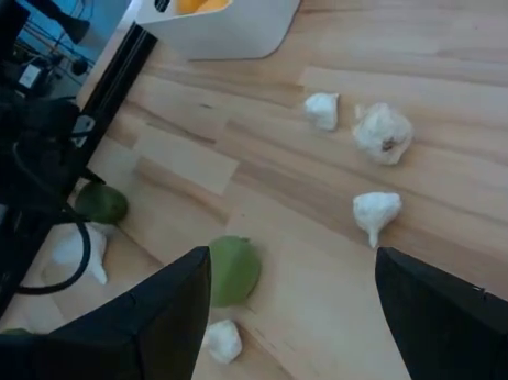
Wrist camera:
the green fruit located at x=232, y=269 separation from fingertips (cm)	19
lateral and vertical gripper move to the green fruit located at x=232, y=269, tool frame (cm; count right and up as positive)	(-4, -10)
